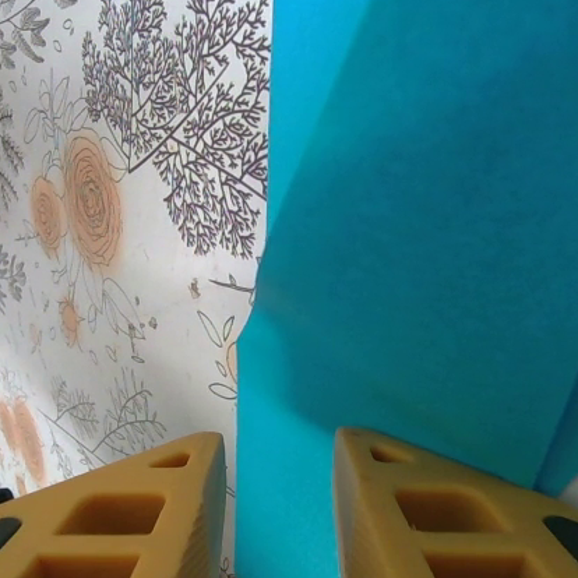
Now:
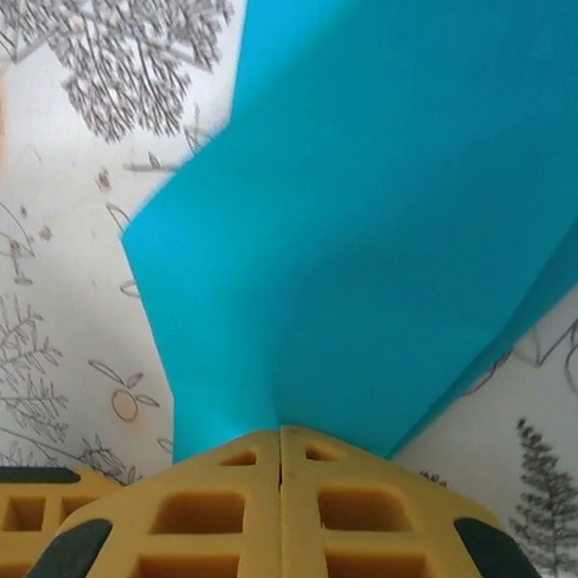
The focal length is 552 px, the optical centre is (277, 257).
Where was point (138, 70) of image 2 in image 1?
[219, 195]
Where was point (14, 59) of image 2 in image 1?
[128, 169]
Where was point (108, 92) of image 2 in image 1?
[196, 211]
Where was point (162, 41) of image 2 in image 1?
[237, 172]
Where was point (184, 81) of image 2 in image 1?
[255, 211]
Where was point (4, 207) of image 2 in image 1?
[124, 293]
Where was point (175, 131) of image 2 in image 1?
[248, 256]
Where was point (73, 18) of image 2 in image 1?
[169, 141]
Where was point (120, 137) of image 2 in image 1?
[206, 252]
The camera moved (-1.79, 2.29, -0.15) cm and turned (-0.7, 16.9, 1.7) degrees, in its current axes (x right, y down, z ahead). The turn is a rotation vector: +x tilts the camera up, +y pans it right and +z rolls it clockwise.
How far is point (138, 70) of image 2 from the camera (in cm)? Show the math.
Same point in image 1: (219, 195)
Lens distortion: small
With the camera's turn undone = (219, 195) rotated by (0.7, -16.9, -1.7) degrees = (41, 187)
Parallax in y = 187 − 70 = 117 px
Pixels from centre = 187 − 257 = -70 px
Depth = (focal length × move down − pixels from centre × move ahead) ÷ parallax = (552 × 2.29 − (-70) × (-0.15)) ÷ 117 = (1264.08 − 10.5) ÷ 117 = 1253.58 ÷ 117 = 10.7 cm
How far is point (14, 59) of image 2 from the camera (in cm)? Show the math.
Same point in image 1: (128, 169)
Lens distortion: small
With the camera's turn undone = (128, 169) rotated by (0.7, -16.9, -1.7) degrees = (-72, 157)
Parallax in y = 157 − 59 = 98 px
Pixels from centre = 157 − 257 = -100 px
Depth = (focal length × move down − pixels from centre × move ahead) ÷ parallax = (552 × 2.29 − (-100) × (-0.15)) ÷ 98 = (1264.08 − 15) ÷ 98 = 1249.08 ÷ 98 = 12.7 cm
